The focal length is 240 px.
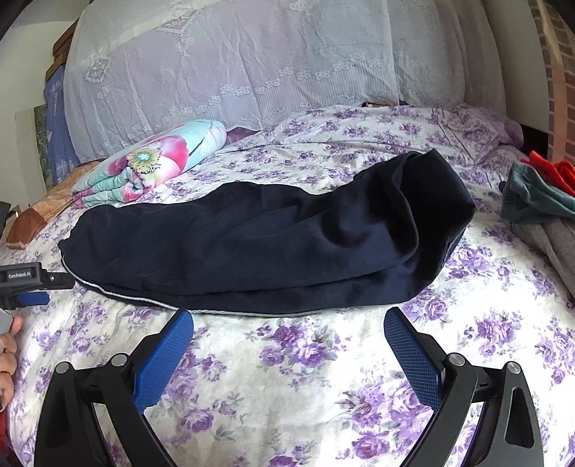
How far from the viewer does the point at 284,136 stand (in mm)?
652

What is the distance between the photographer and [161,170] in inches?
19.37

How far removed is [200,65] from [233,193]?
2.169 feet

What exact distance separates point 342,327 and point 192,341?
0.375ft

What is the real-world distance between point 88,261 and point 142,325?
179 millimetres

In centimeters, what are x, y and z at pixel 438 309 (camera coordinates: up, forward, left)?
(-6.1, 15.6, -12.3)

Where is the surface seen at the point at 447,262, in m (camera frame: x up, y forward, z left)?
(-0.028, 0.202, -0.165)

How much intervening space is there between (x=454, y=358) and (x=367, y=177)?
213 mm

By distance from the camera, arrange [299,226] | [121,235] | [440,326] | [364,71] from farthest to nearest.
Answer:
[364,71] > [121,235] > [299,226] > [440,326]

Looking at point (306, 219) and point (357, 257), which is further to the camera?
point (306, 219)

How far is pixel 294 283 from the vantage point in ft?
0.591

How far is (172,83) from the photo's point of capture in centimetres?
68.4

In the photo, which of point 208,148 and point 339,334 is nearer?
point 339,334

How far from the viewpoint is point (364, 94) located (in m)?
0.596

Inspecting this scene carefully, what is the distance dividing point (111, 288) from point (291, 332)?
207mm

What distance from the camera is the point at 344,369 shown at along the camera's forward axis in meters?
0.130

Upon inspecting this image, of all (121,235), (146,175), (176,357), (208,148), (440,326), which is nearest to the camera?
(176,357)

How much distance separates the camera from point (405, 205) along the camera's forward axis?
0.638 ft

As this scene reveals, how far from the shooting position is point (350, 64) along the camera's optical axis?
0.549 meters

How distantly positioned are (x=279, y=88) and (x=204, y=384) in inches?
30.90

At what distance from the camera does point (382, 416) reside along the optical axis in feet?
0.322

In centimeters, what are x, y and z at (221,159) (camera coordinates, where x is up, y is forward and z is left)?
(22.4, 66.6, 19.7)

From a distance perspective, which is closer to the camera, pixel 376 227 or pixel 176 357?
pixel 176 357
